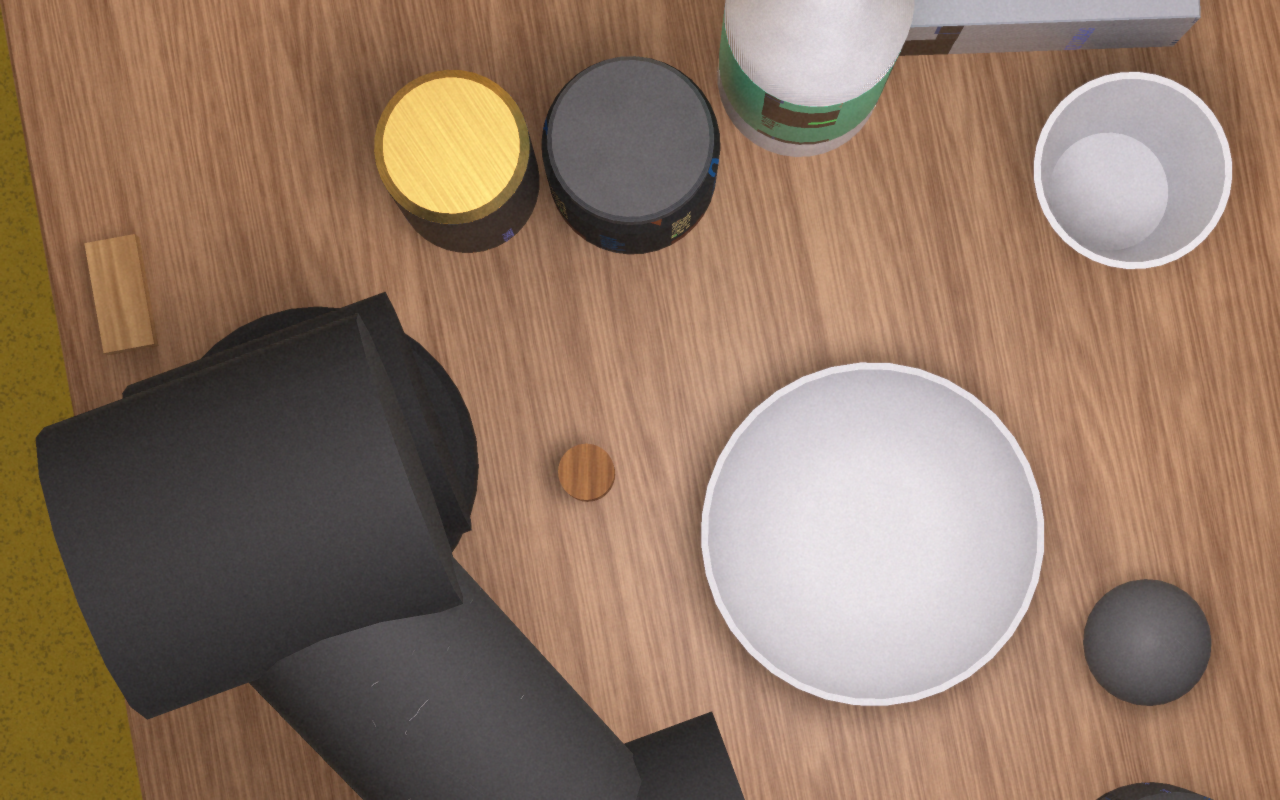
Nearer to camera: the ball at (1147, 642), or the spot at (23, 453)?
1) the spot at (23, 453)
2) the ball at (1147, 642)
2)
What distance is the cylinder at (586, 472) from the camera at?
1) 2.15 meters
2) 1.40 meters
2)
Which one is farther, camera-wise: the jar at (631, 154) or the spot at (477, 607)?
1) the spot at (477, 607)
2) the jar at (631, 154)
2)
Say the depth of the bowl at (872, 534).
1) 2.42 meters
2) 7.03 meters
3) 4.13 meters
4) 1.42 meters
4)
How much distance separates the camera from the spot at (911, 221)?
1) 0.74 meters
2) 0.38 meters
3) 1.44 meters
3)
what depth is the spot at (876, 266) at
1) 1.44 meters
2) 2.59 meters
1)
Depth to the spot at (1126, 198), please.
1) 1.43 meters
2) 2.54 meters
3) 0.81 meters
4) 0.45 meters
1)
